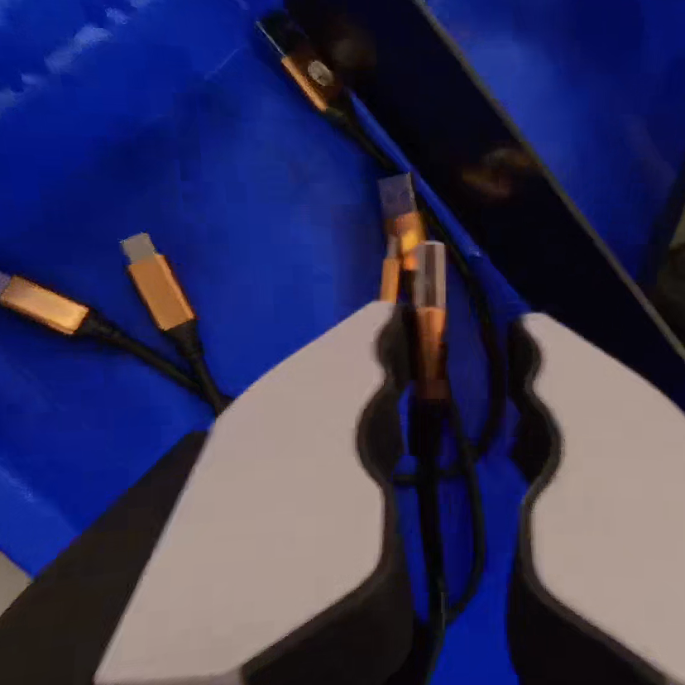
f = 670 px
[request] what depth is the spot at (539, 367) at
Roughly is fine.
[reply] 11 centimeters or so.
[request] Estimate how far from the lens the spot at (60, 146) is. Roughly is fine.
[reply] Depth: 19 centimeters.
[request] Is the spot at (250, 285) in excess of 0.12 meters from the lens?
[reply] Yes.
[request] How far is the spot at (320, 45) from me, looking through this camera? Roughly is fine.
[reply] About 21 centimeters.
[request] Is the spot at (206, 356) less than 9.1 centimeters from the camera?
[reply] No.
